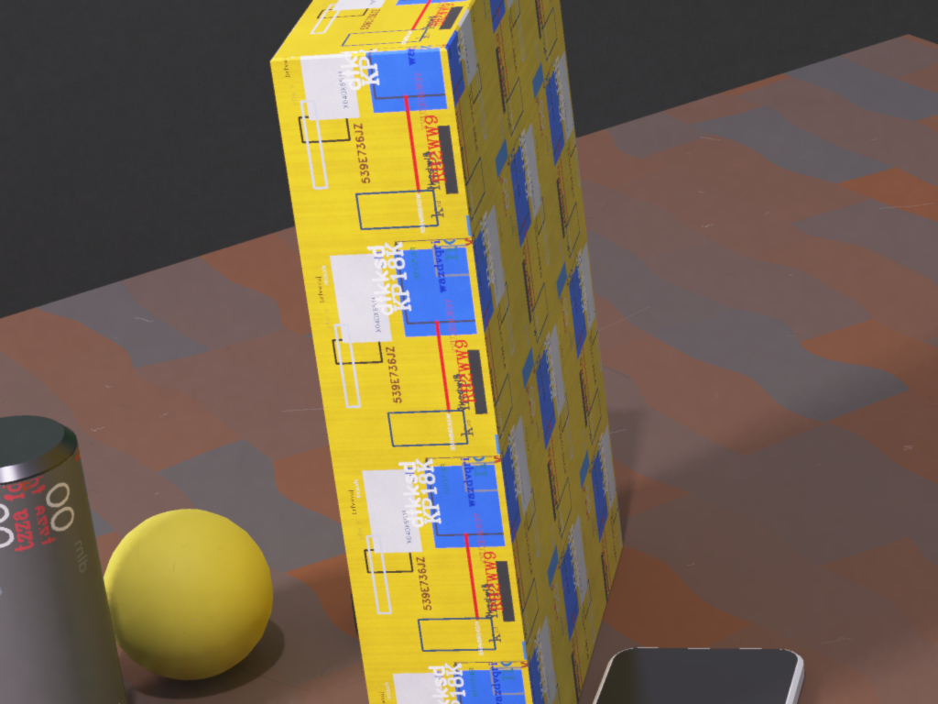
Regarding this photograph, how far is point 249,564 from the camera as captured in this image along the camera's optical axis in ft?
4.036

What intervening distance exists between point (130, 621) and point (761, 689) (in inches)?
9.59

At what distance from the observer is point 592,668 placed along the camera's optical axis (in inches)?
48.11

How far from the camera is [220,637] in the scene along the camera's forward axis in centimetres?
122.1

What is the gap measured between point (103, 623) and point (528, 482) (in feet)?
0.570

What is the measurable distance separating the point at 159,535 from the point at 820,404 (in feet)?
1.106

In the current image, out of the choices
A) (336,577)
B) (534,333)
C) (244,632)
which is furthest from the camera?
(336,577)

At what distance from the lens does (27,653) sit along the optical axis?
1.159 m

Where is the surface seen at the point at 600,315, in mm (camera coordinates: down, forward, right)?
(-17, 1538, 64)

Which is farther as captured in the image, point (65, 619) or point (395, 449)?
point (65, 619)

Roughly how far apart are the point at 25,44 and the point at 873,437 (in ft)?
11.632

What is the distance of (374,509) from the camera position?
42.98 inches

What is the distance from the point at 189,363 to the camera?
1.546 m

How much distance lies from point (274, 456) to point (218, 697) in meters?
0.217

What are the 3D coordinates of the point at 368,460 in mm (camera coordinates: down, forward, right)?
(37, 1084, -34)

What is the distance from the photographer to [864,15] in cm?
442.3

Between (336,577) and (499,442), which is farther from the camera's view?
(336,577)

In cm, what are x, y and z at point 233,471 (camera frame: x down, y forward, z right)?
(5.4, 142.6, -10.6)

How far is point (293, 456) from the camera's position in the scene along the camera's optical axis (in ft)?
4.702

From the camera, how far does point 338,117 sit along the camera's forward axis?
3.392 feet

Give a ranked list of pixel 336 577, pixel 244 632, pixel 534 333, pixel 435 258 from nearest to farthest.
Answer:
pixel 435 258 < pixel 534 333 < pixel 244 632 < pixel 336 577

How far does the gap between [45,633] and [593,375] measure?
0.245 m
